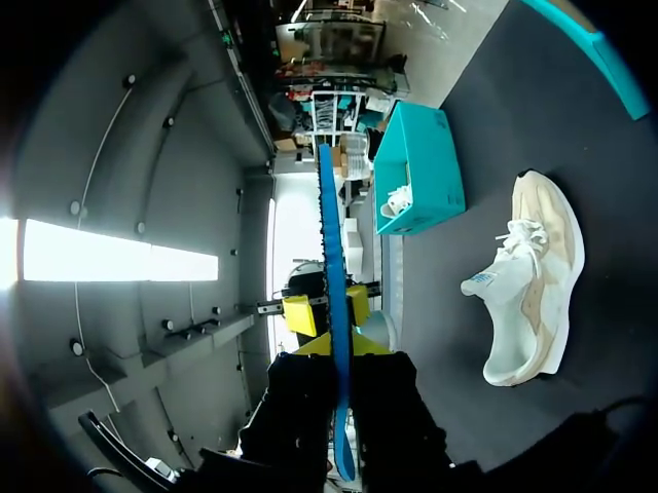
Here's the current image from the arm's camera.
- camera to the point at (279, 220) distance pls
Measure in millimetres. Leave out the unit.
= 4996
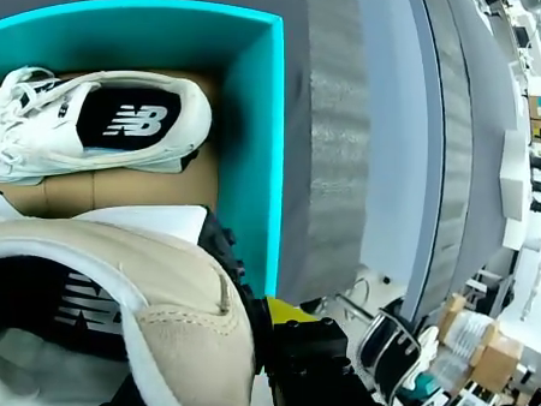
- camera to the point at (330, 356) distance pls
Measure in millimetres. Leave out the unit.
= 75
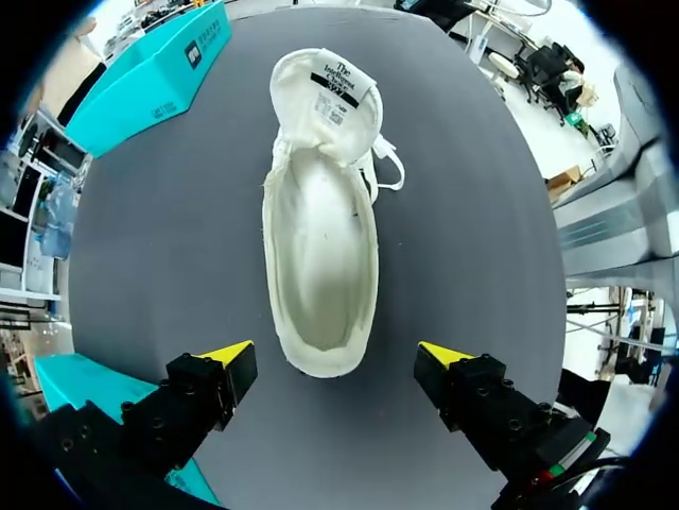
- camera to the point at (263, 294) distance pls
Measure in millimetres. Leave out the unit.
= 222
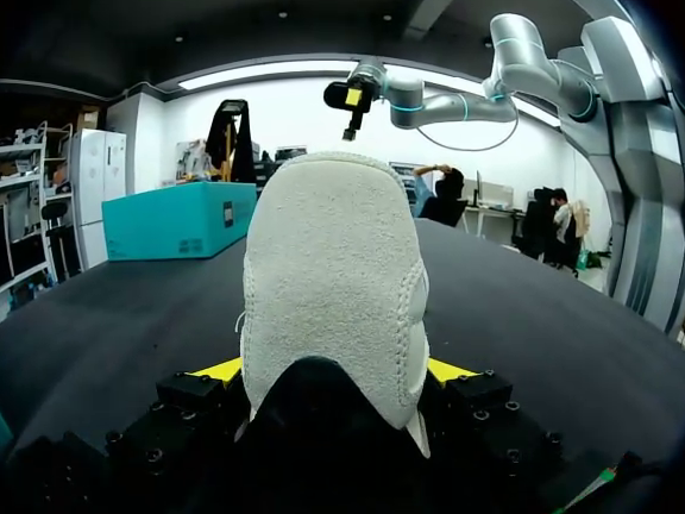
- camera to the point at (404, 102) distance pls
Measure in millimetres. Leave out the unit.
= 595
